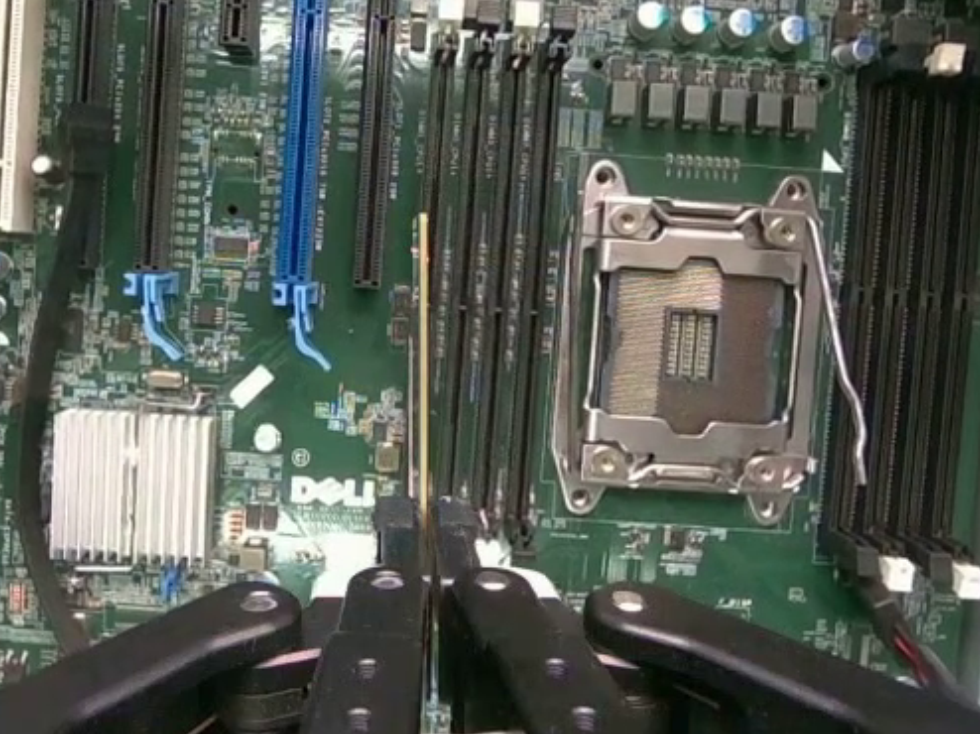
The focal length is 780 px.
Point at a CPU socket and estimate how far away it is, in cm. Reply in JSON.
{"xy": [693, 334], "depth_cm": 22.8}
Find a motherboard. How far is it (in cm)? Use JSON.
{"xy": [229, 195], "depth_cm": 22.8}
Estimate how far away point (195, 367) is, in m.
0.23
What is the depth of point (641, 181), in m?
0.23
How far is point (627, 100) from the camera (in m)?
0.22
